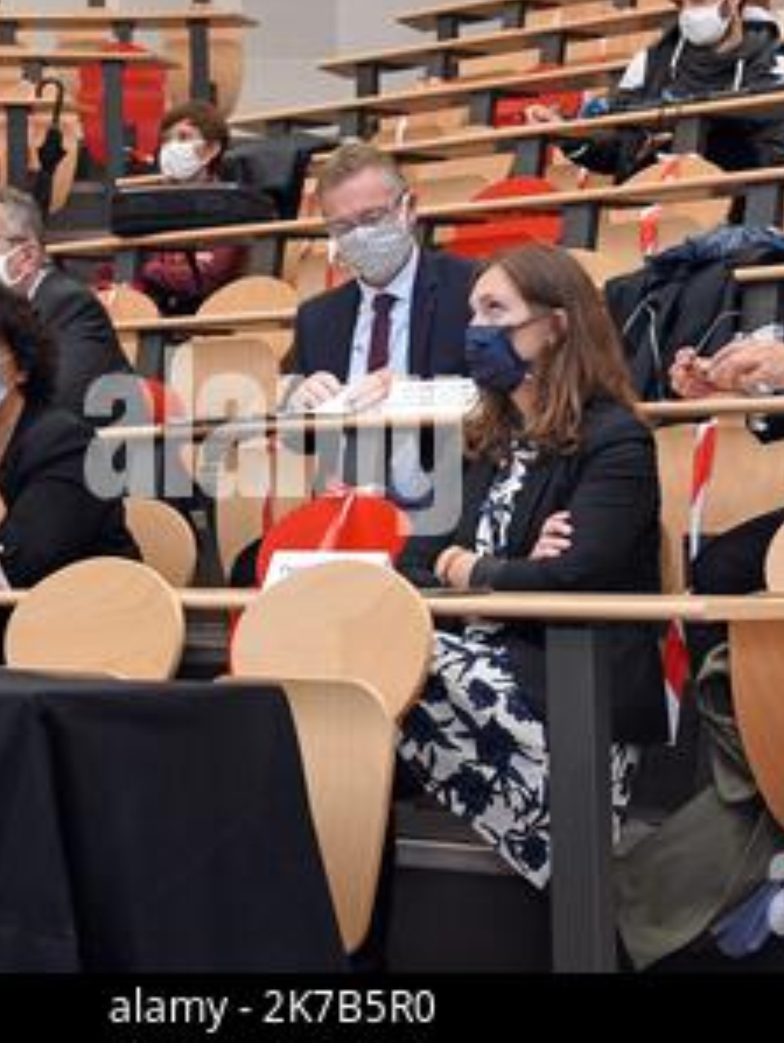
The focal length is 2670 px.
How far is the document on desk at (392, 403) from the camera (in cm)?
412.1
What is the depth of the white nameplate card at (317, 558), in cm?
353.3
